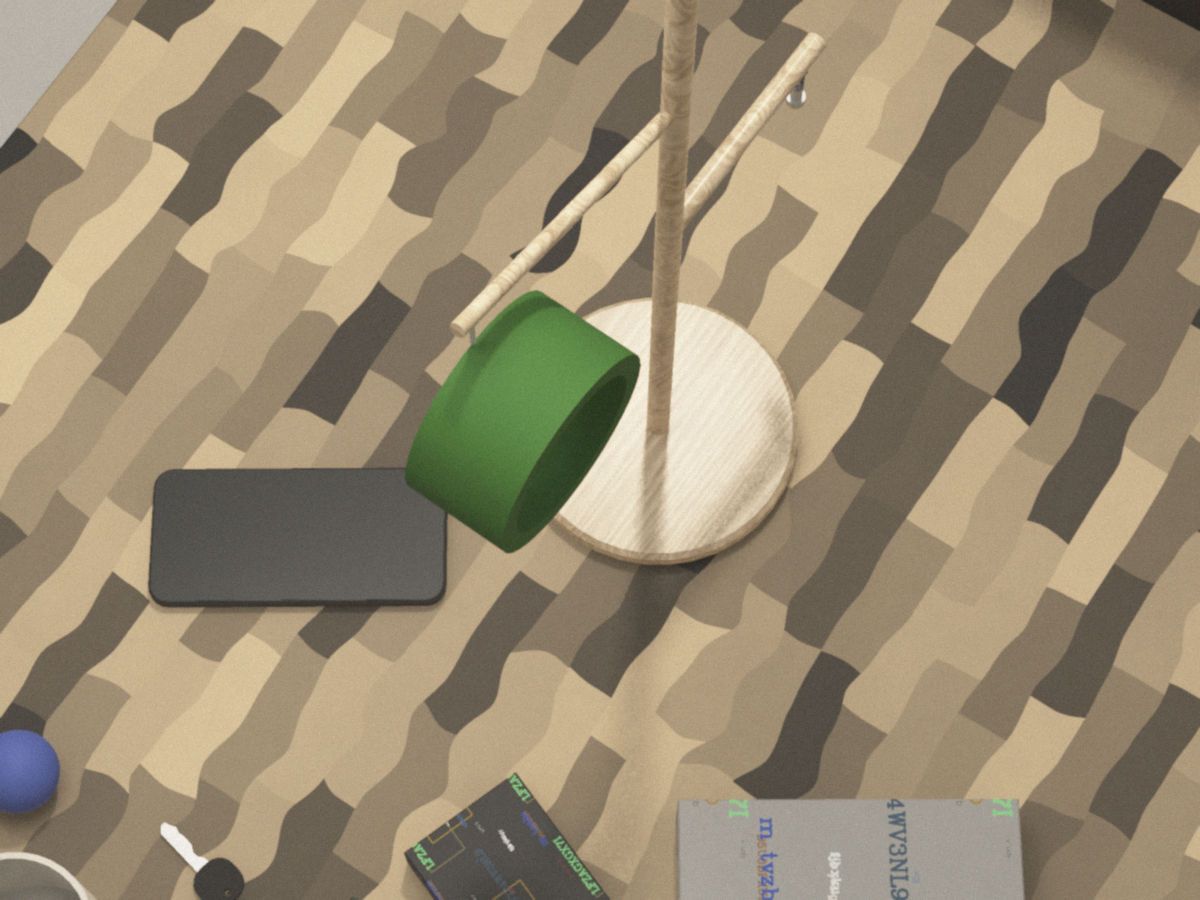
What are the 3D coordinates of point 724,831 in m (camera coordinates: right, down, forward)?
(0.063, 0.193, 1.305)

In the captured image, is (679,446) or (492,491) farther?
(679,446)

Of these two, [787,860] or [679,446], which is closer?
[787,860]

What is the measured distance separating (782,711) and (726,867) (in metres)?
0.103

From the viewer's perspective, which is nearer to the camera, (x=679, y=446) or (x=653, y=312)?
(x=653, y=312)

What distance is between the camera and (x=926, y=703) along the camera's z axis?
1.366 metres

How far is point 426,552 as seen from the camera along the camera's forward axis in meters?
1.386

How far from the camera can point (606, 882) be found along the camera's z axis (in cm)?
133.3

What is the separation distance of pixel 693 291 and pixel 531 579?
0.626 ft

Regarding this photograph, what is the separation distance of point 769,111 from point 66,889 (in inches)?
21.19

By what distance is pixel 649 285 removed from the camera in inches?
57.04

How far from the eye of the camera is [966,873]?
129.8cm

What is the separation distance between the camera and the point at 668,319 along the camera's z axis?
1253 millimetres

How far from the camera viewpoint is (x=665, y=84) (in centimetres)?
103.3

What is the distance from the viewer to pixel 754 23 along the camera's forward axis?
1.506 m

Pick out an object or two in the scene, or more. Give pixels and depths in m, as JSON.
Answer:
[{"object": "ball", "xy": [26, 771], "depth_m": 1.312}]

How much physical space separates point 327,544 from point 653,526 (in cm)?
17.5

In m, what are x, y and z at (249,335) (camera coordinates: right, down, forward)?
(-0.195, -0.064, 1.439)
